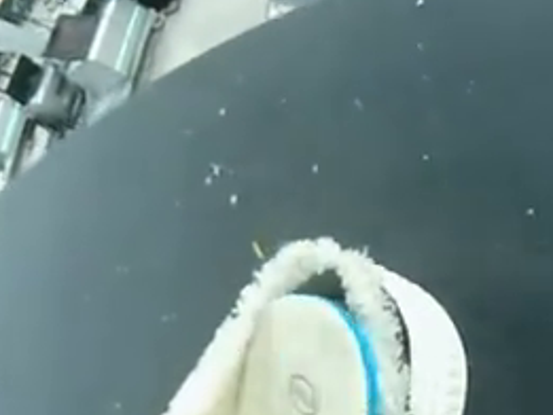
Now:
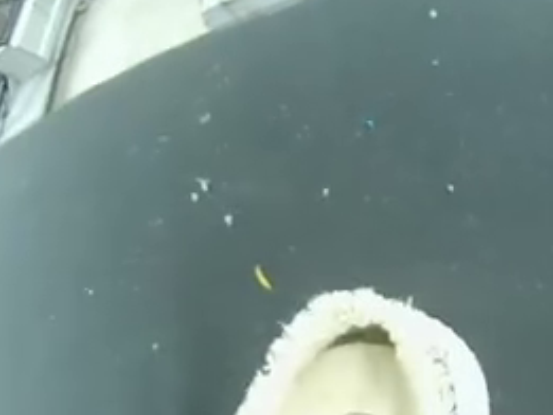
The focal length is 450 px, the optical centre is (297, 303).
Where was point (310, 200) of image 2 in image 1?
[312, 176]
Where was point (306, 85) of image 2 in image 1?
[313, 74]
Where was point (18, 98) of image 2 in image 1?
[95, 111]
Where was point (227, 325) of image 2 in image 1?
[232, 294]
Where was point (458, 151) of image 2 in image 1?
[446, 122]
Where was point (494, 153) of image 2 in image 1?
[481, 122]
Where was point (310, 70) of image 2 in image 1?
[317, 61]
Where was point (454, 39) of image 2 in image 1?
[447, 20]
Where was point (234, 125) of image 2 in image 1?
[250, 115]
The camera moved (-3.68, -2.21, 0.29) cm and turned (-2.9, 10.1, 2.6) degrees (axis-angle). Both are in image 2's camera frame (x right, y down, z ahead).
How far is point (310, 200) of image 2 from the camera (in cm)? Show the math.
In image 1: (312, 176)
Lens distortion: small
With the camera's turn undone = (312, 176) rotated by (2.9, -10.1, -2.6) degrees = (225, 151)
Shift in x = 225 - 310 = -85 px
Pixels from centre = 225 - 297 = -72 px
Depth = (focal length * move right - pixels from centre * move ahead) / shift = (450 * (-3.68) - (-72) * 0.29) / (-85) = (-1656 - (-20.88)) / (-85) = -1635.12 / (-85) = 19.2 cm
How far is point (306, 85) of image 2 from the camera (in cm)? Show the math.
In image 1: (313, 74)
Lens distortion: too large to triangulate
Depth ≈ 19.2 cm
